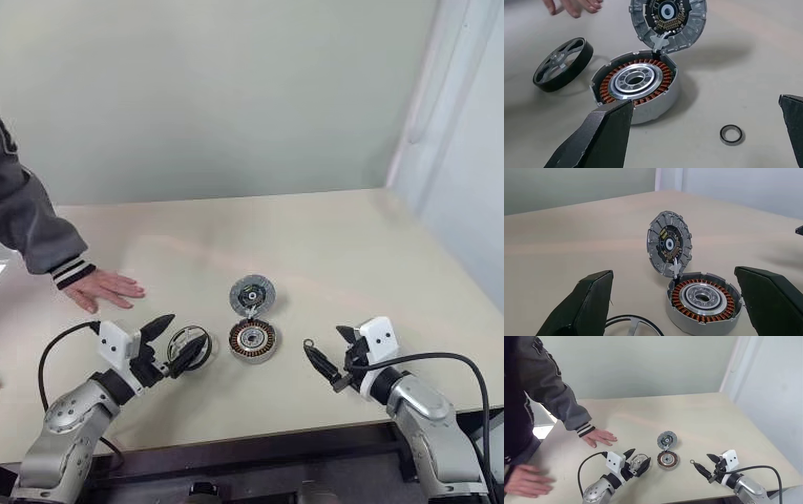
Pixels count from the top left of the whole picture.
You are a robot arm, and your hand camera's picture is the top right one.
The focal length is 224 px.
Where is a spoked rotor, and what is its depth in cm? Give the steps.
Location: (563, 63)
Edges: (540, 88), (586, 41)
Size in the image = √((586 - 540)² + (88 - 41)²) = 66 px
Actual size ≈ 7.6 cm
Distance from the camera = focal length × actual size / size in the image = 224 × 7.6 / 66 = 25.8 cm
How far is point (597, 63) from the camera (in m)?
0.305
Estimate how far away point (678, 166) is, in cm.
17.2
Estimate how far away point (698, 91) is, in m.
0.234
